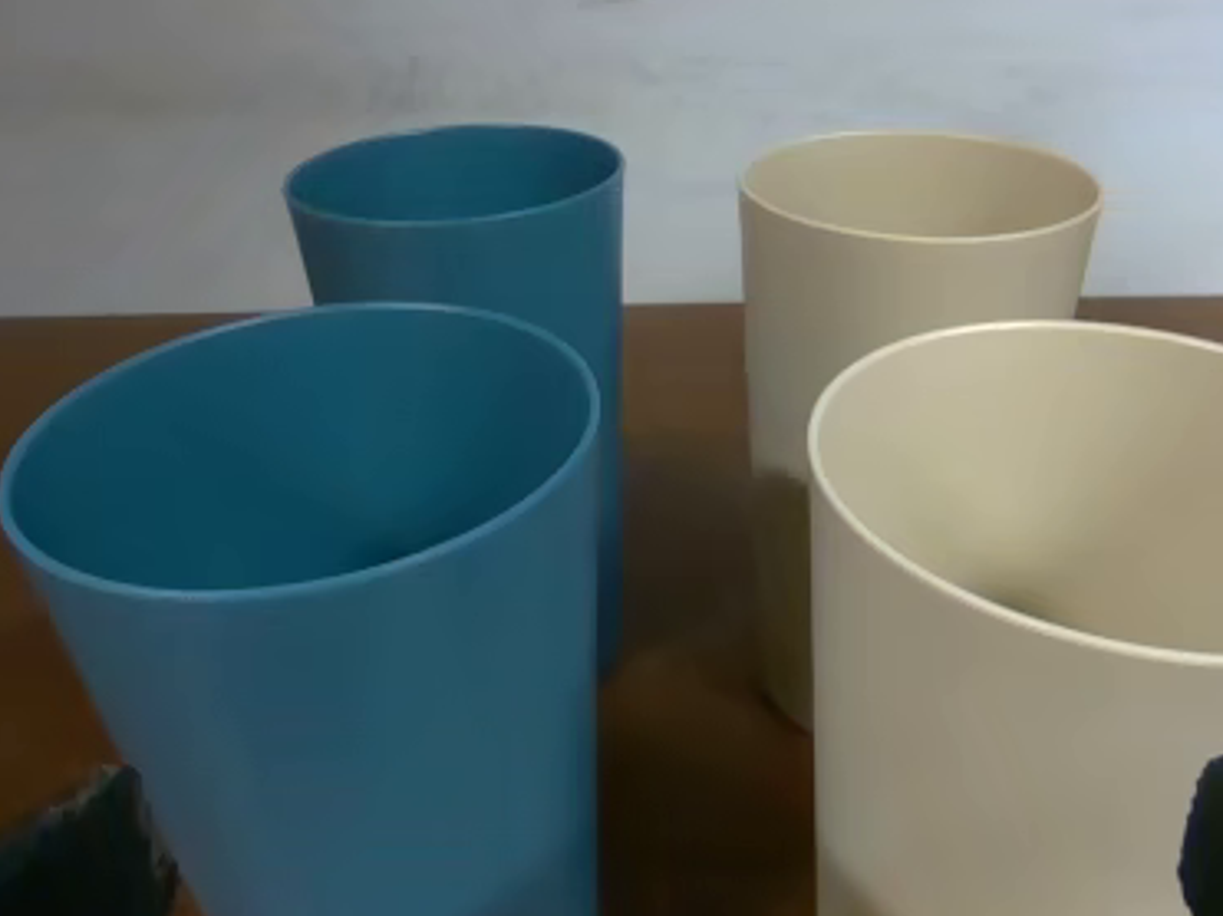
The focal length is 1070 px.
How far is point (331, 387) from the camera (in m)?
0.200
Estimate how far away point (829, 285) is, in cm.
24.1
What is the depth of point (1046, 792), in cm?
12.9
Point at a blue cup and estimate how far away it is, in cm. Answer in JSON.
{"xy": [298, 502], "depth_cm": 20.9}
